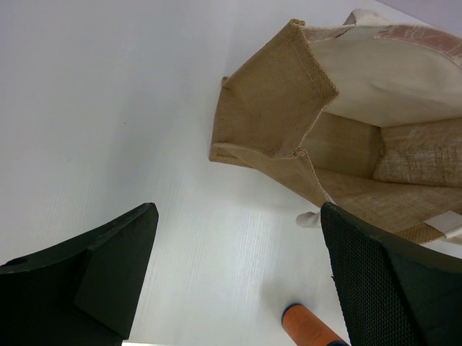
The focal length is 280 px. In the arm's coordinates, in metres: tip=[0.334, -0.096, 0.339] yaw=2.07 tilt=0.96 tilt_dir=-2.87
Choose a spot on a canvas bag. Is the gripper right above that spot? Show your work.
Canvas bag: at (345, 112)
Spot straight below the gripper: (180, 196)
Offset right in the image ≈ 0.291 m
Offset up in the image ≈ 0.149 m
Image right, in the arm's axes = (cos(yaw), sin(yaw)) = (cos(2.07), sin(2.07)) = (-0.479, 0.878)
Image up, in the arm's axes = (-sin(yaw), cos(yaw)) = (-0.878, -0.479)
Move = offset right × image right + offset up × image up = 0.291 × (-0.479, 0.878) + 0.149 × (-0.878, -0.479) = (-0.270, 0.184) m
Target = tip + move = (0.334, -0.096) + (-0.270, 0.184) = (0.064, 0.088) m
Distance to move = √((-0.270)² + 0.184²) = 0.327 m
Lined up (within 0.02 m)? 0.327 ≥ 0.02, so no
